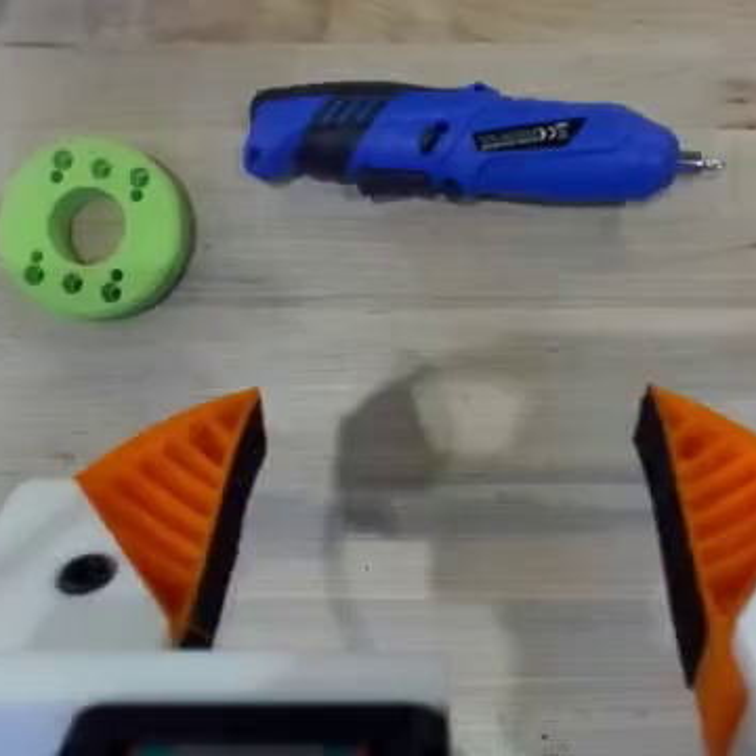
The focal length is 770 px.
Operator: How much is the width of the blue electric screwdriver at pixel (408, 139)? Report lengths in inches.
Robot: 2.0 in
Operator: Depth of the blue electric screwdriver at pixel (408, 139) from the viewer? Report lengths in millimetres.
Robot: 354 mm
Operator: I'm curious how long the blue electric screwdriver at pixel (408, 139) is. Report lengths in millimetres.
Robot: 201 mm
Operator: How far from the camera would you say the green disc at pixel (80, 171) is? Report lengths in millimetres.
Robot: 373 mm
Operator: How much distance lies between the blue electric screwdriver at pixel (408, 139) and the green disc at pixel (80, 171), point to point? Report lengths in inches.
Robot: 6.3 in
